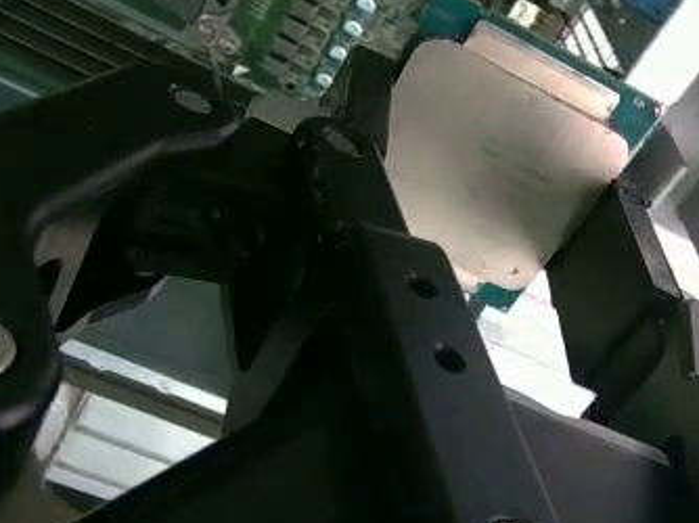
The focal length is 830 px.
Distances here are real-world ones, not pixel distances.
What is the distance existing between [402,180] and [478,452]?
0.082 m

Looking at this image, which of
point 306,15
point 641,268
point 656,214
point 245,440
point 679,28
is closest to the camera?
point 245,440

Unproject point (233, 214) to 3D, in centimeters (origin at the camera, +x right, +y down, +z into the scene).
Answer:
(-1.4, -0.6, 10.6)

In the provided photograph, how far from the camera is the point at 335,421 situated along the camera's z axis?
3.10 inches

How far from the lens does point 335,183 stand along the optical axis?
10.0 cm

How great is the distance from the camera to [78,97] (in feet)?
0.316

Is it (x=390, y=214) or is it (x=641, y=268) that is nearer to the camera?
(x=390, y=214)

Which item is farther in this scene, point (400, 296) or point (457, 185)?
point (457, 185)

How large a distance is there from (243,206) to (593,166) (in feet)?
0.217

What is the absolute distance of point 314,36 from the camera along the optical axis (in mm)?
373

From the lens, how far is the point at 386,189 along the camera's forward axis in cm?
10.4

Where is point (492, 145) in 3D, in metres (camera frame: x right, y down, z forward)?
(0.025, -0.020, 0.139)

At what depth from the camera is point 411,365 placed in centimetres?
7.4

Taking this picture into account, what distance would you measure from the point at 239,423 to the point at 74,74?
0.333 meters

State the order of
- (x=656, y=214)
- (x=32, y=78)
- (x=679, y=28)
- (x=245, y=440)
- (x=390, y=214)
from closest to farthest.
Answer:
(x=245, y=440), (x=390, y=214), (x=679, y=28), (x=32, y=78), (x=656, y=214)

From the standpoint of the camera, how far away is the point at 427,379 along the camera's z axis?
7.4 centimetres

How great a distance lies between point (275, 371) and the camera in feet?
0.321

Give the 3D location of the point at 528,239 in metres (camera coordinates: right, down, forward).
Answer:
(0.033, -0.004, 0.150)

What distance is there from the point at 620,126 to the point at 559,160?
0.039 ft

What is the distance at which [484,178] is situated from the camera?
0.143 meters

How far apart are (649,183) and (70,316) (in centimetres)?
33.6

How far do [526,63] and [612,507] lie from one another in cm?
7.6
